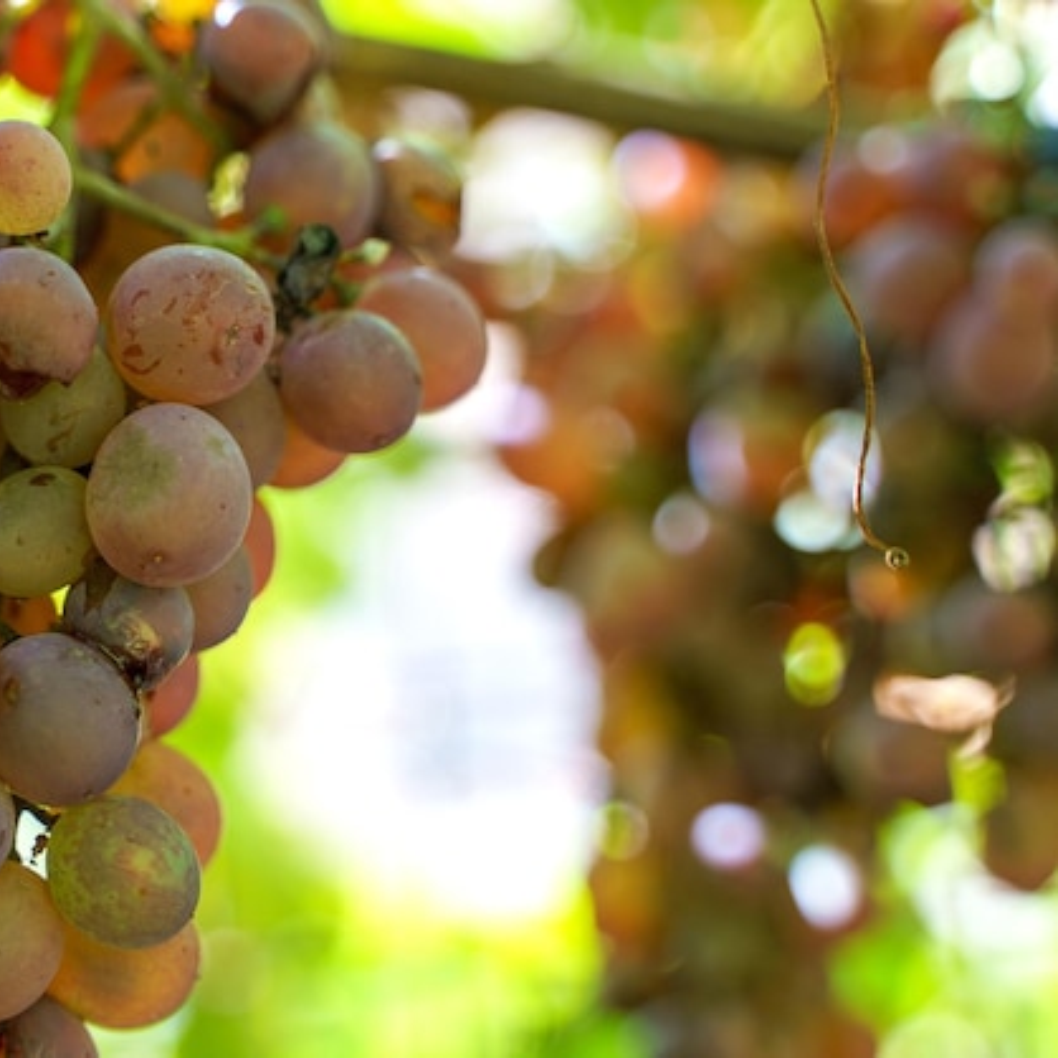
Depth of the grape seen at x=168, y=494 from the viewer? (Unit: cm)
It's about 26.4 cm away.
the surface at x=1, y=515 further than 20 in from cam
nope
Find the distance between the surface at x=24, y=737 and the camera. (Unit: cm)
Estimated at 26.3 cm.
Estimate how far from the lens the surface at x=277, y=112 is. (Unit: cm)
About 32.5 cm from the camera.
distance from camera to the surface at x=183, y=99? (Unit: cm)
I'd estimate 32.6 cm.
